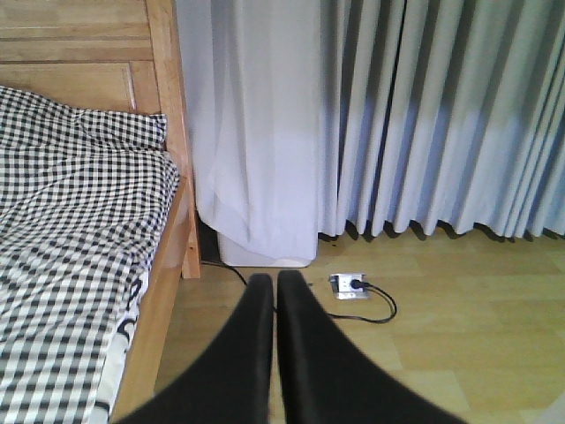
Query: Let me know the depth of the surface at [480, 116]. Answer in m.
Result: 1.53 m
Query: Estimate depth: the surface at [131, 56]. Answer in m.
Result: 1.16 m
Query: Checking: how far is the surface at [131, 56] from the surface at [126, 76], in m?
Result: 0.05 m
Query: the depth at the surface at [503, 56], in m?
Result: 1.41 m
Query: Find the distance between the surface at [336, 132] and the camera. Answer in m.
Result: 1.48 m
